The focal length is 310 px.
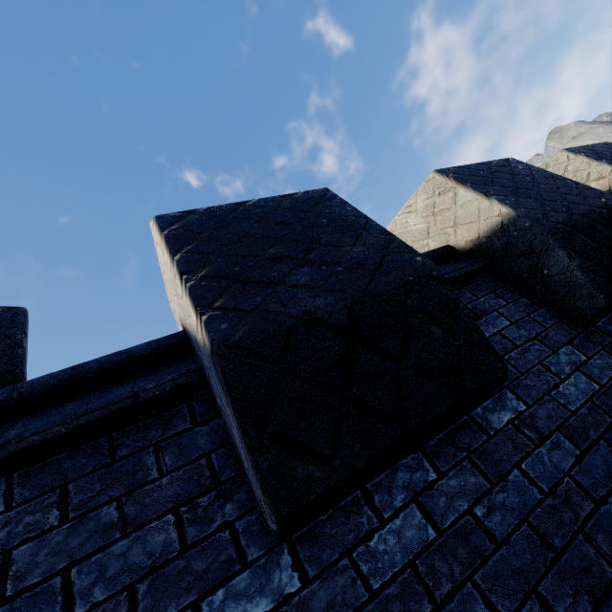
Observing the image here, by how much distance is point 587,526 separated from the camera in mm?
1340

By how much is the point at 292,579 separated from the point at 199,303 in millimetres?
1132

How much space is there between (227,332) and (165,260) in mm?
673

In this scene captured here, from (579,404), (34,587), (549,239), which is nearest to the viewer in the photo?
(34,587)

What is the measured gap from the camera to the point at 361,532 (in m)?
1.25

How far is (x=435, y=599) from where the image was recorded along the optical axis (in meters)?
1.12

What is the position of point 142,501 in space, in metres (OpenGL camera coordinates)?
(-0.67, -0.81, -1.26)

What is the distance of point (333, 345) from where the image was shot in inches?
53.7

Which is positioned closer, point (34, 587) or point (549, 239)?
point (34, 587)

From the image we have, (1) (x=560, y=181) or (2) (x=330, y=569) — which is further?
(1) (x=560, y=181)

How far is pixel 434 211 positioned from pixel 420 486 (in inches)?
101

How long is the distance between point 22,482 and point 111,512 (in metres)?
0.41

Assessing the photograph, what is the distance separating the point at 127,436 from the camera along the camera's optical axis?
1438 millimetres

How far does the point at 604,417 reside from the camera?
1.74 meters

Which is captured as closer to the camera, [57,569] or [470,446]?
[57,569]

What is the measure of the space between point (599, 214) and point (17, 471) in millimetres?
4195

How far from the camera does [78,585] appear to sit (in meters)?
1.07

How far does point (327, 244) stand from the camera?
1829 millimetres

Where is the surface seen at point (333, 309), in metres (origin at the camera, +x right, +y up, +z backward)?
(0.13, -0.02, -1.45)

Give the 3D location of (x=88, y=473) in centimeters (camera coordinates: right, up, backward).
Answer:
(-93, -72, -131)

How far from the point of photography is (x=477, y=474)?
1.46 m

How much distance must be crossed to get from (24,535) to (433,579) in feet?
5.10

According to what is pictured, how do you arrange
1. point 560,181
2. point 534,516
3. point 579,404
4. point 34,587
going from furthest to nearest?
point 560,181 → point 579,404 → point 534,516 → point 34,587
